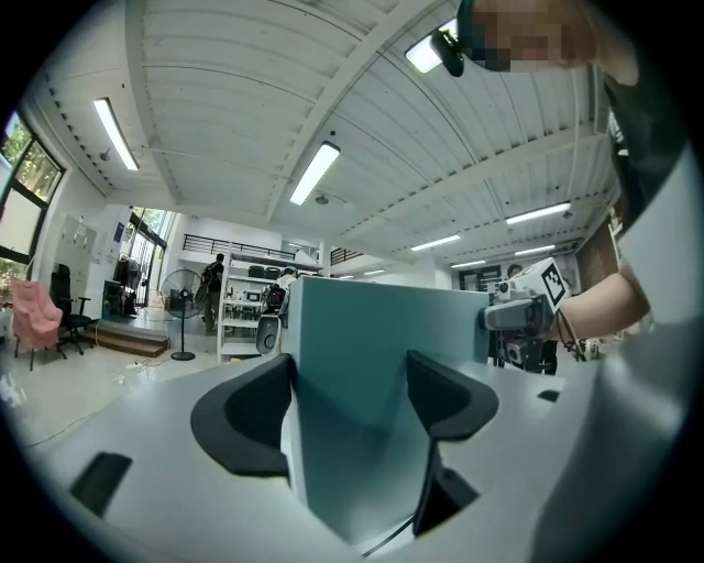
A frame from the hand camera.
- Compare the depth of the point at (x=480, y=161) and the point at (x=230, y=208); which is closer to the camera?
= point at (x=480, y=161)
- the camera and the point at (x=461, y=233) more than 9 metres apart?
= No.
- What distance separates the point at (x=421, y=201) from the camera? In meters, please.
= 2.44
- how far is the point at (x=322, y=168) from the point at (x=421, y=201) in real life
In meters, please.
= 1.68
